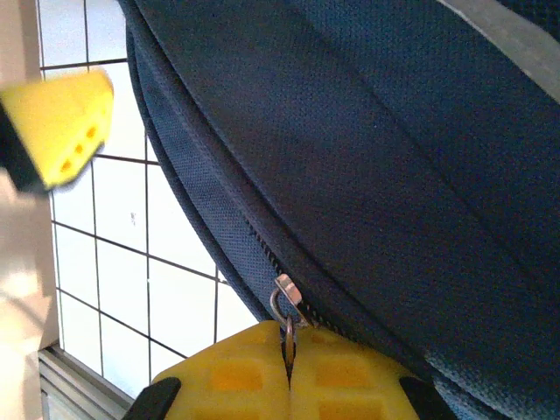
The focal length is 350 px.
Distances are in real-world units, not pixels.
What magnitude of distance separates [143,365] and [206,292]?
0.161 m

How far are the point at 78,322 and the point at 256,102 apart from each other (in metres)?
0.512

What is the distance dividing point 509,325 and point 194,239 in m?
0.290

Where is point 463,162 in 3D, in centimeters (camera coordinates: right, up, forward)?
(4.3, 1.2, 8.0)

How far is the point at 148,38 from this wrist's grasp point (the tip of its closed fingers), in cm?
9.4

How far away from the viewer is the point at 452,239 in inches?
3.05

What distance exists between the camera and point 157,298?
1.229ft

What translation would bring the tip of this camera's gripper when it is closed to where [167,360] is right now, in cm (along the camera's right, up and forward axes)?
(-12.7, -12.9, 28.8)

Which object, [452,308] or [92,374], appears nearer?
[452,308]

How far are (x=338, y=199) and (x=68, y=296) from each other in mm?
522

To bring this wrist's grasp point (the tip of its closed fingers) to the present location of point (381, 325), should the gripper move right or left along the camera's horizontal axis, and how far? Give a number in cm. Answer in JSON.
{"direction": "right", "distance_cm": 2.1}

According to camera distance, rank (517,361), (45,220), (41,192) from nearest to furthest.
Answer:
1. (517,361)
2. (41,192)
3. (45,220)

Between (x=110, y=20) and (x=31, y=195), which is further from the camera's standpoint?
(x=110, y=20)

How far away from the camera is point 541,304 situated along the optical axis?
0.072 meters

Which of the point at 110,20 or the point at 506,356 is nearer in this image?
the point at 506,356

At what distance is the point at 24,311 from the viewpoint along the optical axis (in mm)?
540

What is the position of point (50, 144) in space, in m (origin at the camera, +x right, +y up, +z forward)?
(-0.119, 0.036, 0.178)

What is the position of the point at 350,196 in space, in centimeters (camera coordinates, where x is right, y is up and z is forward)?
(1.7, 0.4, 8.4)

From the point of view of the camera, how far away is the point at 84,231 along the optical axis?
0.437 m

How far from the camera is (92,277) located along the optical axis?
1.451 ft

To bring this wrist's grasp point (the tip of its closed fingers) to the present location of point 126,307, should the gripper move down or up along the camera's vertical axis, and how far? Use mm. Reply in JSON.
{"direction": "down", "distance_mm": 78}

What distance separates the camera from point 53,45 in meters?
0.414

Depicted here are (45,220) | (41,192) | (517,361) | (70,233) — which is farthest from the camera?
(45,220)

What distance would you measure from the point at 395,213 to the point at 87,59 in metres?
0.422

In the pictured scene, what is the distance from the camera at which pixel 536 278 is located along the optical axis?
0.073 metres

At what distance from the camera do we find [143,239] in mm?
374

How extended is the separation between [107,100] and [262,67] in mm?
124
